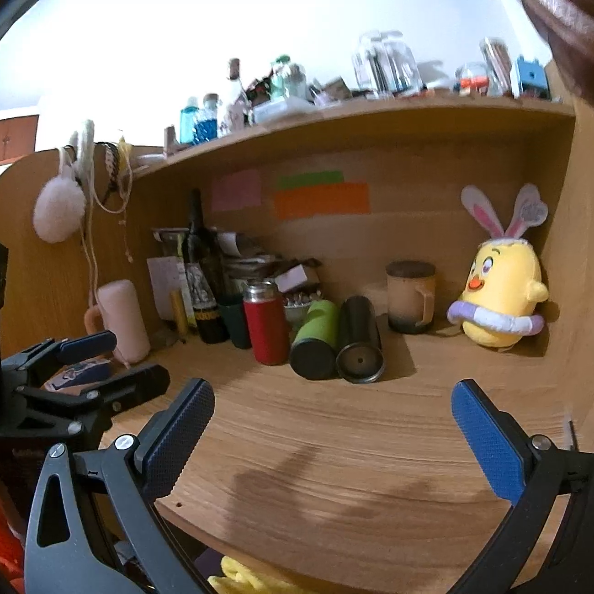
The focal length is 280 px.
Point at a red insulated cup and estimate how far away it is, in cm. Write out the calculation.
Location: (262, 298)
Edges: (258, 282), (276, 364)
Apparent span = √((276 - 258)² + (364 - 282)²) = 84 px
Real span ≈ 12.9 cm
Depth = focal length × real span / apparent span = 280 × 12.9 / 84 = 43.0 cm
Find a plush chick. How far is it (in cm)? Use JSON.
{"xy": [505, 277], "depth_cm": 35.0}
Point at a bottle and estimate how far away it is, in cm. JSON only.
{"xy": [200, 252], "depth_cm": 46.0}
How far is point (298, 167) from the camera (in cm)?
53.5
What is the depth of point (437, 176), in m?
0.460
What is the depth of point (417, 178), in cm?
47.3
